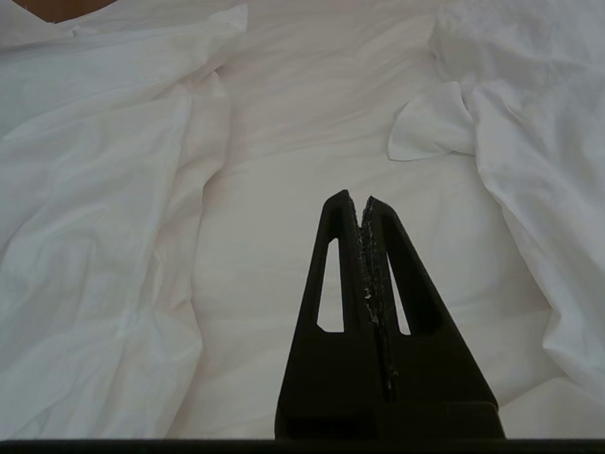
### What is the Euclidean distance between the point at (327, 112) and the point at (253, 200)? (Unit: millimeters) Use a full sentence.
A straight line from the point at (327, 112) to the point at (253, 200) would be 172 millimeters long.

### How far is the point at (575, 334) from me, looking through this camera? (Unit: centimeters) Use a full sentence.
The point at (575, 334) is at a depth of 26.4 centimeters.

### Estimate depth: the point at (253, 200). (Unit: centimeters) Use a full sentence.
The distance between the lens and the point at (253, 200) is 36.7 centimeters.

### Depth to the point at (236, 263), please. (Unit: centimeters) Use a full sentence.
The point at (236, 263) is at a depth of 34.6 centimeters.

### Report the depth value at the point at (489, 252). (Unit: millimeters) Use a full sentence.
The point at (489, 252) has a depth from the camera of 319 millimeters.

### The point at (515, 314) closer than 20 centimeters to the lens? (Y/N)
N

